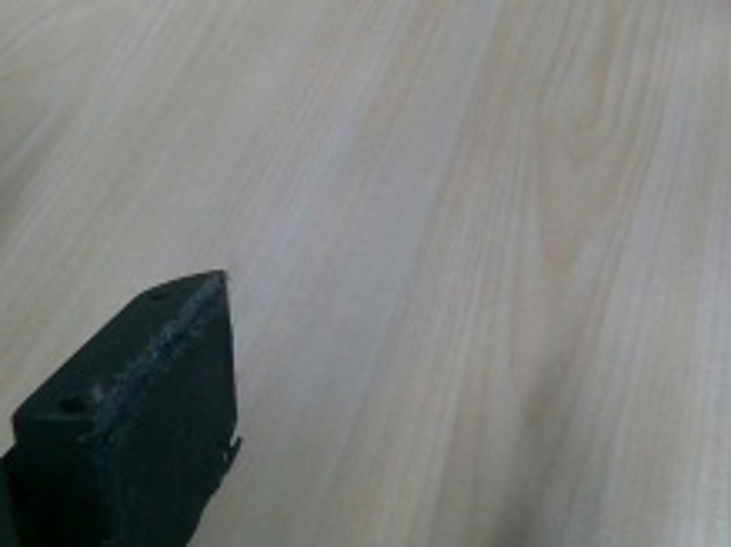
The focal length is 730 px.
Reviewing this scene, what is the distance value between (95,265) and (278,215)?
0.162 ft

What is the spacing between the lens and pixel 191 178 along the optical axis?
0.211 m

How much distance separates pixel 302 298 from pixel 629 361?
8.2cm

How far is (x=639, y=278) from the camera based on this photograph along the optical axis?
0.596 ft

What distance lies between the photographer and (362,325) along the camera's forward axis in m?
0.181

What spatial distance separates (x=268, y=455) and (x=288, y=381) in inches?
0.71

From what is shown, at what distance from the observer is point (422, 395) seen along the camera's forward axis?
0.555 feet

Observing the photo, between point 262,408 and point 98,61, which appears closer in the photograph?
point 262,408

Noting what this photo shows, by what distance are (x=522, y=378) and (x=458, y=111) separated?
0.090 metres

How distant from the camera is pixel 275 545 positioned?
153 millimetres

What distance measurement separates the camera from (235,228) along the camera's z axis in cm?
20.0

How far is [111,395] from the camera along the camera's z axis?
0.074 m

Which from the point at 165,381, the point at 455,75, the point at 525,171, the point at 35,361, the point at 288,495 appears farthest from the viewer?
the point at 455,75

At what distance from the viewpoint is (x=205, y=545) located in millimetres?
154

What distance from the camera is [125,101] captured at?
231mm

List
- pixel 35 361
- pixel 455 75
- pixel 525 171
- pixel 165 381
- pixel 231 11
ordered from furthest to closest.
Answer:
pixel 231 11
pixel 455 75
pixel 525 171
pixel 35 361
pixel 165 381

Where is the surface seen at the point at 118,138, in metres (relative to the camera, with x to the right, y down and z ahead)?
(-0.073, -0.040, 0.222)

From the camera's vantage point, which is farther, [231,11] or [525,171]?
[231,11]

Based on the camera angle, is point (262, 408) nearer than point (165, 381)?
No

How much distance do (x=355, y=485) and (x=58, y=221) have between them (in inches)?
4.40

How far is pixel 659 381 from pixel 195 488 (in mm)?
117

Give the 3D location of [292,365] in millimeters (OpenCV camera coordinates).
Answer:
(-17, 22, 176)

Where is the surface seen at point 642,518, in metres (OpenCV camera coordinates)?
(0.059, 0.052, 0.149)
